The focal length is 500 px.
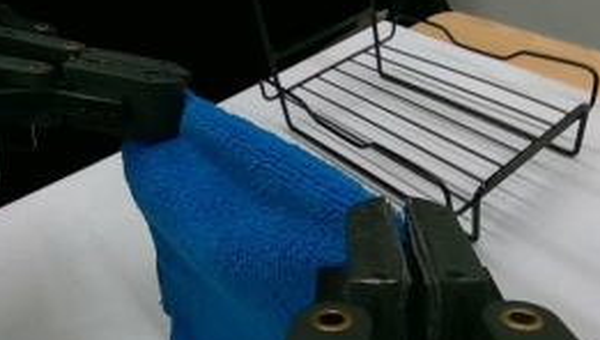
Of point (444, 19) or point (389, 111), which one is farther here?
point (444, 19)

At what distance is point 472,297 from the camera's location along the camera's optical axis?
69 millimetres

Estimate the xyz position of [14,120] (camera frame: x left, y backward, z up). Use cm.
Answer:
(9.3, -17.5, 1.6)

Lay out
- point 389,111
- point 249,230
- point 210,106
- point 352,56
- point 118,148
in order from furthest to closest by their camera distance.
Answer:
point 118,148 → point 352,56 → point 389,111 → point 210,106 → point 249,230

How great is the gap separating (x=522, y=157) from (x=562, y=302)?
0.273 feet

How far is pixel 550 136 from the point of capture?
0.28 meters

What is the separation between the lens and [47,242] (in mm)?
375

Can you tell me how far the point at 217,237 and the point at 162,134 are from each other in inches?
1.86

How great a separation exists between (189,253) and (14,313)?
217 millimetres

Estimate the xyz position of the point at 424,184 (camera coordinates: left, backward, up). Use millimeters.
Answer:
(-86, -339, -10)

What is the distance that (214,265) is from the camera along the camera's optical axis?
0.529 ft

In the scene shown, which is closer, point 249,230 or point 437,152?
point 249,230

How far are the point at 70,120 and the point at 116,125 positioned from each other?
1.5 centimetres

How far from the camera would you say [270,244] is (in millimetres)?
149

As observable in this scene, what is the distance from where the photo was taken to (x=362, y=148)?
0.39m

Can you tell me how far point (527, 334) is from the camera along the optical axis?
59 mm

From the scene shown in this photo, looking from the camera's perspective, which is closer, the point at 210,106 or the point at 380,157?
the point at 210,106

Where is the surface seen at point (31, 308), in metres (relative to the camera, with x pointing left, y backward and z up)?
(0.168, -0.324, -0.088)

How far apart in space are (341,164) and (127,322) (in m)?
0.18

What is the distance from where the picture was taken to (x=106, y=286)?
32.6 cm

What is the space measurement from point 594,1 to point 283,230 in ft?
4.82

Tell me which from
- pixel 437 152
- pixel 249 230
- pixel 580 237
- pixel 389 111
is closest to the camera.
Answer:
pixel 249 230

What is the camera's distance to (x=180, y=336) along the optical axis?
24.5cm
